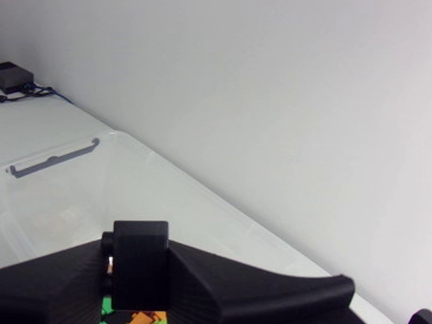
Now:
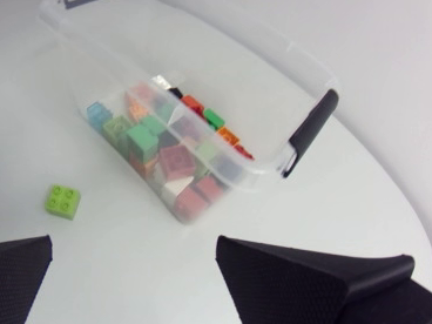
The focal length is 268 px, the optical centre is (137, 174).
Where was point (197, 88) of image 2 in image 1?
hidden
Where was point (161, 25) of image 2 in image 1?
[117, 188]
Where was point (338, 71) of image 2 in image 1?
[305, 206]
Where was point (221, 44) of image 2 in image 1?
[177, 219]
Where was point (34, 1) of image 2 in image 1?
[2, 123]
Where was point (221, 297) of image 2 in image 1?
out of view
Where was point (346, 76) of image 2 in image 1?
[314, 211]
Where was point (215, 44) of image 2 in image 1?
[171, 218]
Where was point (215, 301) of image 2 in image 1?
out of view
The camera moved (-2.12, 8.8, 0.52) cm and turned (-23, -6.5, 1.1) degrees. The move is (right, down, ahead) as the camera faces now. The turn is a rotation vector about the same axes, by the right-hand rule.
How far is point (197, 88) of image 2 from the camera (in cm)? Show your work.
Match in image 1: hidden, so can't triangulate
Depth ≈ 35.9 cm
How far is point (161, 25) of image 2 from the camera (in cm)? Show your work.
Match in image 1: (117, 188)
Lens distortion: too large to triangulate
Depth ≈ 34.0 cm
